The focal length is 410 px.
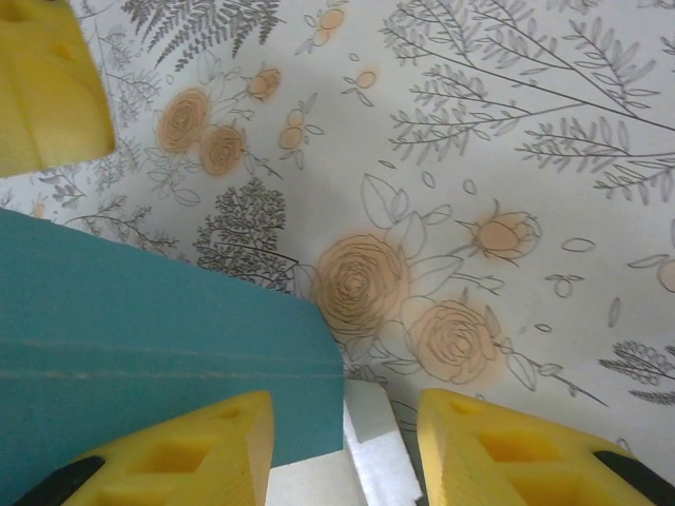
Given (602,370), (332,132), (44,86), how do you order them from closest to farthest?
(44,86) < (602,370) < (332,132)

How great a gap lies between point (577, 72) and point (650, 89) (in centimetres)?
2.2

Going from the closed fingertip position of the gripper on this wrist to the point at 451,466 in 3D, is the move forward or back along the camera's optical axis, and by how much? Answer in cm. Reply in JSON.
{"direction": "back", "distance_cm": 2.4}

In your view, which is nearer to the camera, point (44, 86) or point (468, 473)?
point (468, 473)

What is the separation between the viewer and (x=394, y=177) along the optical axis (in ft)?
0.53

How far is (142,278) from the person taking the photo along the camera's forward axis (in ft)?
0.30

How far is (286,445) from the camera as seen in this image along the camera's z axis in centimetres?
11.1

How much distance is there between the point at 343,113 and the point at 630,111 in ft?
0.34

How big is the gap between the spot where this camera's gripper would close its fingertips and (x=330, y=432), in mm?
45

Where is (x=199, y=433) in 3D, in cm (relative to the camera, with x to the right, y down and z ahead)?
(-2.4, 3.1, 7.1)

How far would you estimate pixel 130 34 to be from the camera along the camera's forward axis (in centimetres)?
28.0

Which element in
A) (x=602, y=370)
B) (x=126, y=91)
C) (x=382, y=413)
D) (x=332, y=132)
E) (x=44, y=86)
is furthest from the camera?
(x=126, y=91)

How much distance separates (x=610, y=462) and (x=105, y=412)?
0.08m

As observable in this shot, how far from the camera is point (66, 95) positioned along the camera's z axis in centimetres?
8.1

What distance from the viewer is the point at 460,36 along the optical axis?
161mm

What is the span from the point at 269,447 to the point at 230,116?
0.566ft

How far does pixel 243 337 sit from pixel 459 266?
77mm

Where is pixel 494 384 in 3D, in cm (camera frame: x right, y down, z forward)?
(4.8, 4.1, 12.8)

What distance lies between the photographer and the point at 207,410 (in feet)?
0.26

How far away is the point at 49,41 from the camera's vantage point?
0.08m

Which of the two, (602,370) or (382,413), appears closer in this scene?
(602,370)

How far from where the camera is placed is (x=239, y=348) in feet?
0.34

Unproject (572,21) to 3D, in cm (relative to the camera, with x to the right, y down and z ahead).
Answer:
(8.1, -8.0, 14.2)

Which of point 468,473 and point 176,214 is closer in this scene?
point 468,473

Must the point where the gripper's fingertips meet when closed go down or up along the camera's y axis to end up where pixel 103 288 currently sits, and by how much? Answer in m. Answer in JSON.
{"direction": "up", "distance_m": 0.029}

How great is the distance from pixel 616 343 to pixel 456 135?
3.38 inches

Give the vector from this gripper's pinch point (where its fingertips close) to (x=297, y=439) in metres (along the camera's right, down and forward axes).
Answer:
(-0.013, 0.017, 0.022)
